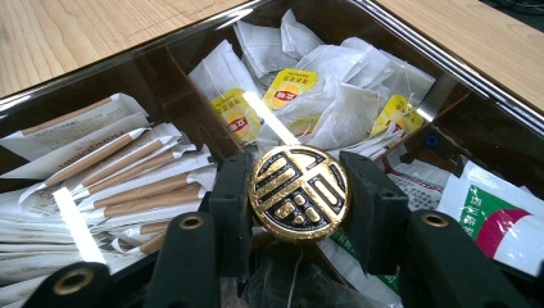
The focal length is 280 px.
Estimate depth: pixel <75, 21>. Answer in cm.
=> 26.5 centimetres.
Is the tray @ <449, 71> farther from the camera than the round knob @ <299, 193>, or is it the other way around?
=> The tray.
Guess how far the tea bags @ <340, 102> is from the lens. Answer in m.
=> 0.148 metres.
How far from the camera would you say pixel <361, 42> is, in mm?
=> 173 millimetres.
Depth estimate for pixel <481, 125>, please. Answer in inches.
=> 6.1 inches.
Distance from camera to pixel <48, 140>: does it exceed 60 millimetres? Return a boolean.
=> True
